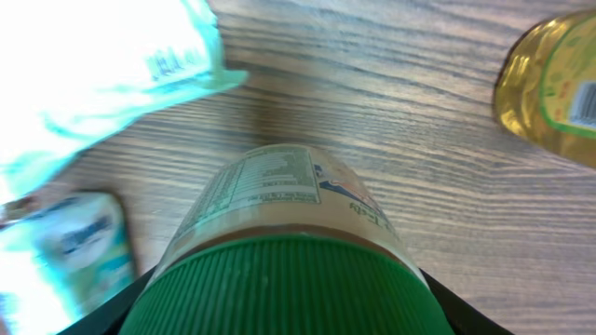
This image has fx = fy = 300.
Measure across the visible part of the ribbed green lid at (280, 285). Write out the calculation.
Physical size ≈ 5.7 cm
Edges: (151, 285), (424, 285)
Apparent size = 424 − 151 = 273 px
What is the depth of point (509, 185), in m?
0.172
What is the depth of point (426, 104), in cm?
15.6
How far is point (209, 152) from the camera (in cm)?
16.0
